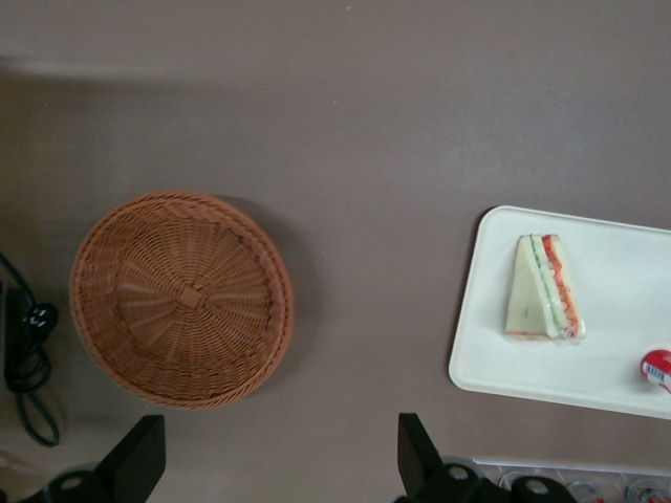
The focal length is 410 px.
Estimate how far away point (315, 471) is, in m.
0.621
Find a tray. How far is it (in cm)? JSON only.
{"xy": [619, 261], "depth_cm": 54.5}
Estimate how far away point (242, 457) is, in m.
0.621
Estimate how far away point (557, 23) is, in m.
0.496
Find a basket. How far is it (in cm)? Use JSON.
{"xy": [182, 293], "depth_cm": 55.6}
